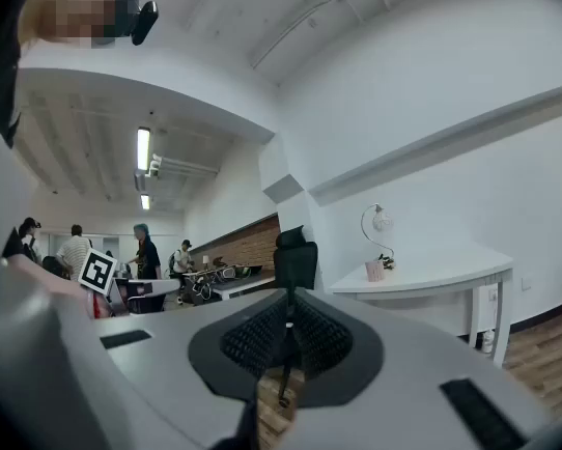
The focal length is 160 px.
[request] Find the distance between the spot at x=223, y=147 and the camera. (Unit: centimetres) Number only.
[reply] 298.4
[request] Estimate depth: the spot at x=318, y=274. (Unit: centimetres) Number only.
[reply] 126.3
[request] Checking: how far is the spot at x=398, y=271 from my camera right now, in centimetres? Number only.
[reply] 68.5
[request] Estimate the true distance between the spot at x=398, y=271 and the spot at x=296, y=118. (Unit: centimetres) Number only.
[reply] 170.7
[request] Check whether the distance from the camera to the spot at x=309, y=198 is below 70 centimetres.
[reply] No
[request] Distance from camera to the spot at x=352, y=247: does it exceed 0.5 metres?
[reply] Yes
